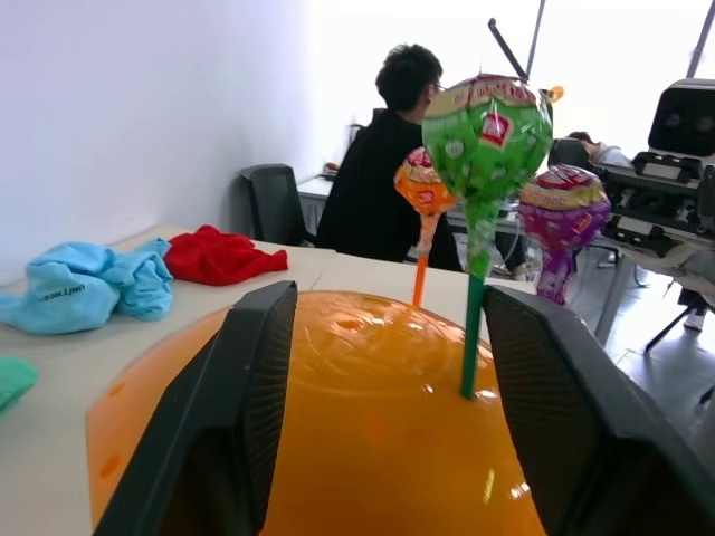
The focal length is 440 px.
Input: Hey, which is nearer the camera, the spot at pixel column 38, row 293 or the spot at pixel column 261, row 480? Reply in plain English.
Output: Of the spot at pixel column 261, row 480 and the spot at pixel column 38, row 293, the one nearer the lens is the spot at pixel column 261, row 480.
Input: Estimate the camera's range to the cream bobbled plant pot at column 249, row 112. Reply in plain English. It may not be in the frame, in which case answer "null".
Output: null
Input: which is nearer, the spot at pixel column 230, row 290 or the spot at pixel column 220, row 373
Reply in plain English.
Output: Comparing the spot at pixel column 230, row 290 and the spot at pixel column 220, row 373, the smaller distance from the camera belongs to the spot at pixel column 220, row 373.
